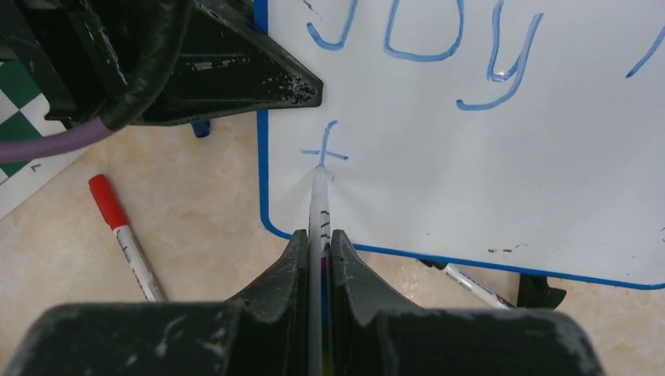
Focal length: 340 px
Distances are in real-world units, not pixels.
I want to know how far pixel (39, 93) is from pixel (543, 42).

~33.4 cm

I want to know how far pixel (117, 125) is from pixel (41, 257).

~21.2 cm

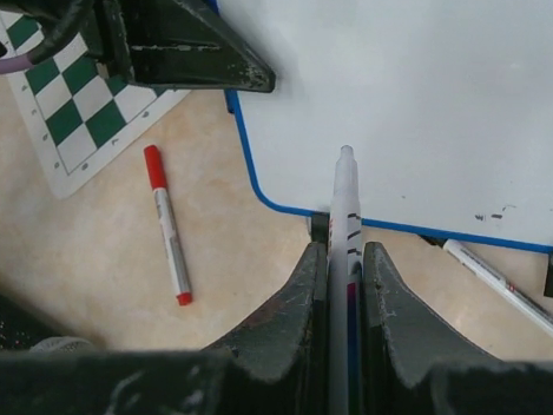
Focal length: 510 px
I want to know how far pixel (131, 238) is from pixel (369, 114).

~25.3 cm

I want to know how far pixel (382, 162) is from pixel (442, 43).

~8.5 cm

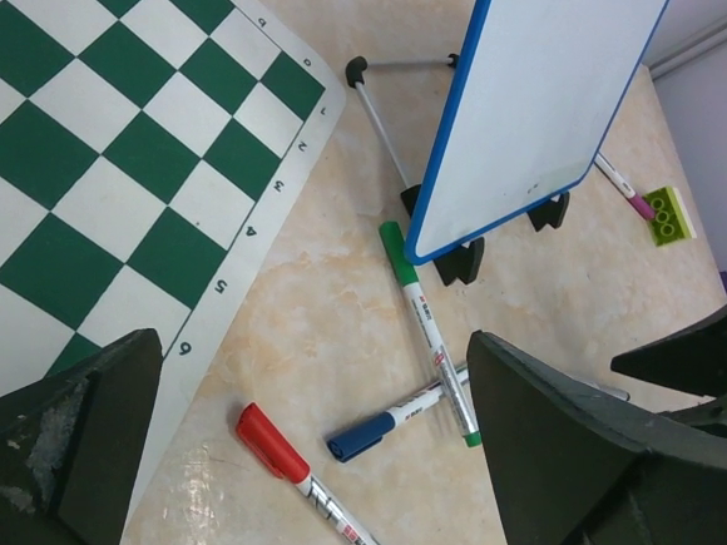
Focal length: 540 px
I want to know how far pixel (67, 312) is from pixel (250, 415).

~8.8 cm

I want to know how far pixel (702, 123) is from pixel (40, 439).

~101.0 cm

